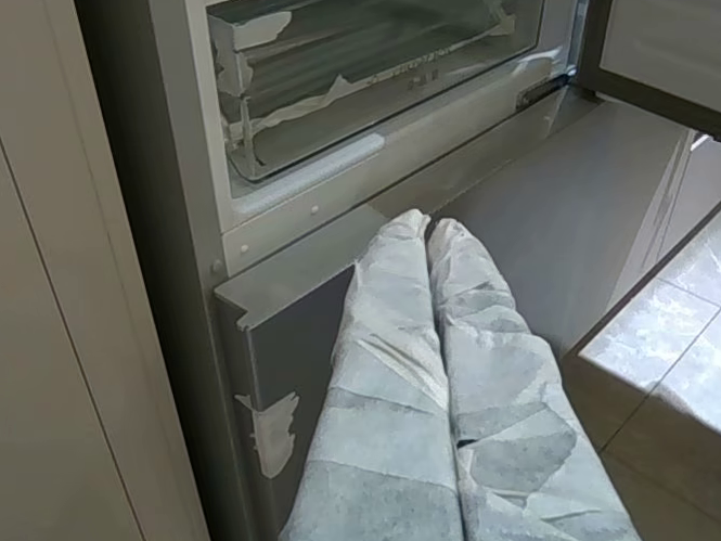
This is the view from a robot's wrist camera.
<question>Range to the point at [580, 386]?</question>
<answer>158.2 cm</answer>
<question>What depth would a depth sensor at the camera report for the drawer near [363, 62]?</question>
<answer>62.9 cm</answer>
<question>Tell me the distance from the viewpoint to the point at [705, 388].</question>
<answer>157.6 cm</answer>
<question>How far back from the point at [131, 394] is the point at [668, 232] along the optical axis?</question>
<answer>112.7 cm</answer>
